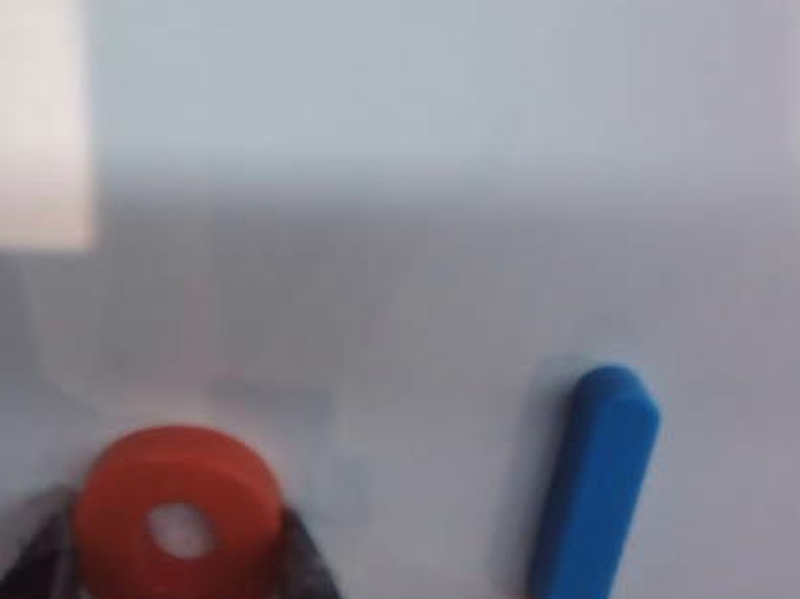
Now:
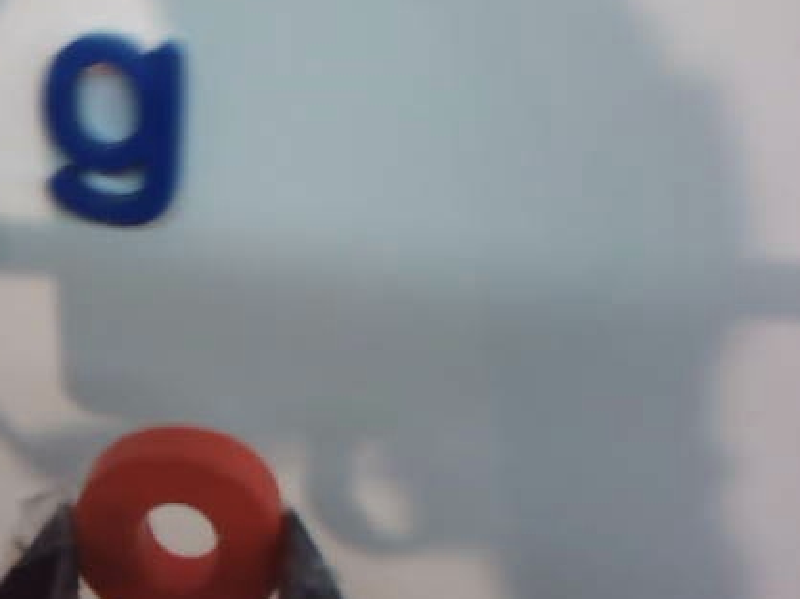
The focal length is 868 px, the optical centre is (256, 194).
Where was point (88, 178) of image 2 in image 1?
out of view
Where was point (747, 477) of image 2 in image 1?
out of view
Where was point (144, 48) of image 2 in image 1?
out of view
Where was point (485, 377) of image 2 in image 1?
out of view
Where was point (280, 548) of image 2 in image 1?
on the gripper
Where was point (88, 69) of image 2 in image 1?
out of view
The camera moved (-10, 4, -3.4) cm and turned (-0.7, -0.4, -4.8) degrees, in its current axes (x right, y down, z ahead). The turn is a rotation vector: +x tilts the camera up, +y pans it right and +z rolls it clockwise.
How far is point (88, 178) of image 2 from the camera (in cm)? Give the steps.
Match in image 1: out of view, so can't triangulate
Estimated depth ≈ 15.1 cm
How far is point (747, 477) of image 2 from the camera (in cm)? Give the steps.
Match in image 1: out of view, so can't triangulate
Estimated depth ≈ 15.9 cm
